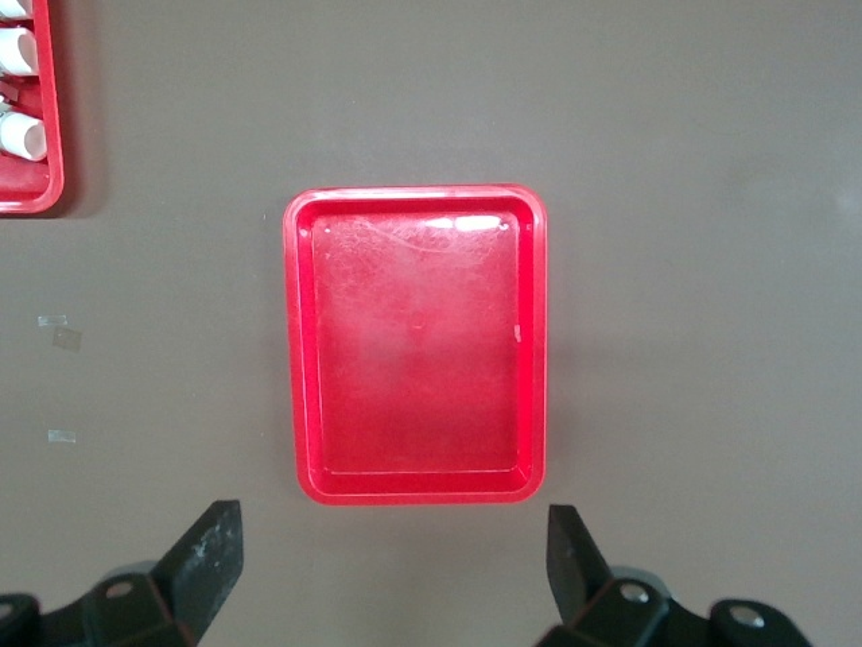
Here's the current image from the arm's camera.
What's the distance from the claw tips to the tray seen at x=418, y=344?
40.6 cm
